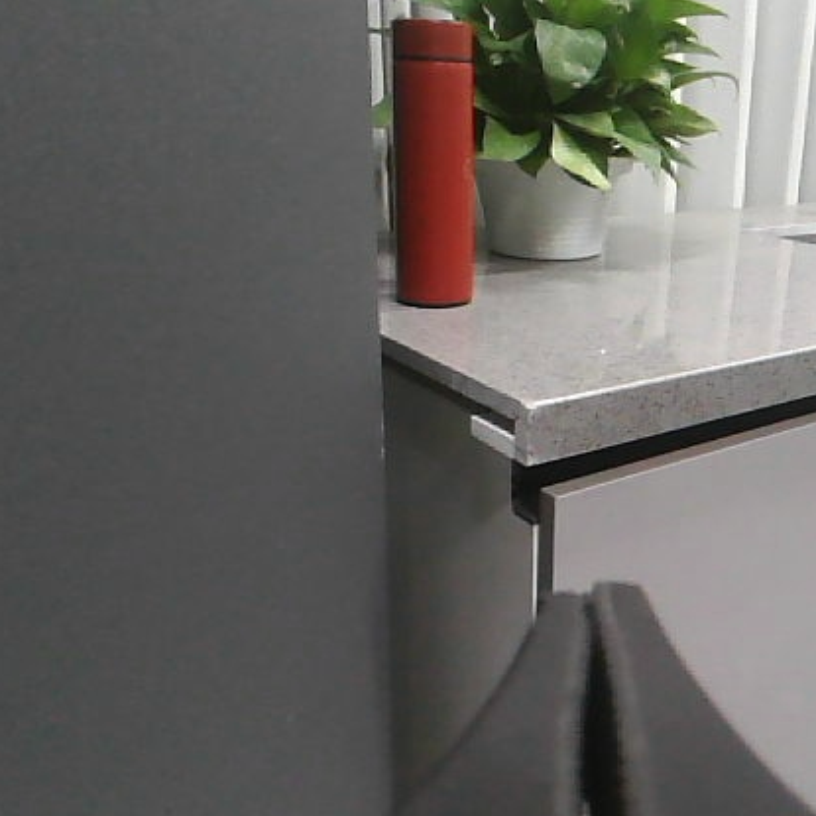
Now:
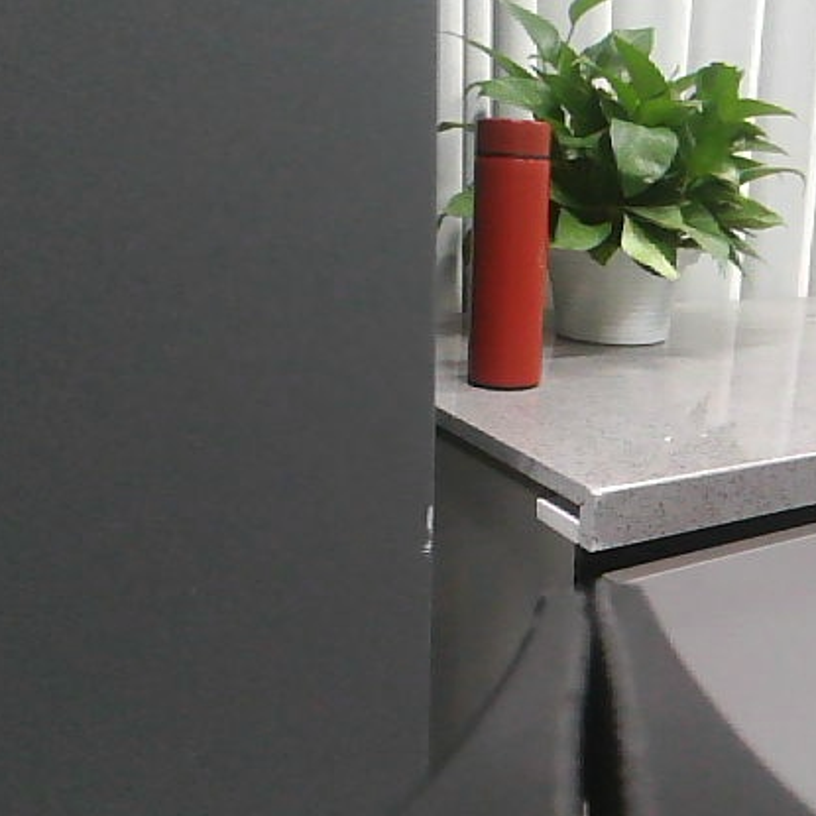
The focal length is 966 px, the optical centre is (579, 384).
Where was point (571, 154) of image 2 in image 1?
[496, 59]
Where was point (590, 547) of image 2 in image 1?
[526, 462]
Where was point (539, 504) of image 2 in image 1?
[473, 421]
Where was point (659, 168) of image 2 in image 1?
[587, 72]
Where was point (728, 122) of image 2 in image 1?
[658, 23]
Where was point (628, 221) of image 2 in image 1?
[557, 129]
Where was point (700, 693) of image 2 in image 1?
on the gripper
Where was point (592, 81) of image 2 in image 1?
out of view
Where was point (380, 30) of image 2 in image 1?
out of view
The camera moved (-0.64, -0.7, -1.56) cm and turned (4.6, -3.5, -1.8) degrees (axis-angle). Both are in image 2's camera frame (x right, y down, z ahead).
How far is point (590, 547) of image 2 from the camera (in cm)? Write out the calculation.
In image 1: (526, 462)
Lens distortion: small
Corrected for the turn = (526, 462) rotated by (-4.6, 3.5, 1.8) degrees = (581, 540)
Shift in x = 581 - 590 = -9 px, too small to triangulate
Depth by eye ≈ 68.1 cm
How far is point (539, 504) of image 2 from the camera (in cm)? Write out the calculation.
In image 1: (473, 421)
Lens distortion: small
Corrected for the turn = (473, 421) rotated by (-4.6, 3.5, 1.8) degrees = (530, 496)
Shift in x = 530 - 539 = -9 px, too small to triangulate
Depth by eye ≈ 72.5 cm
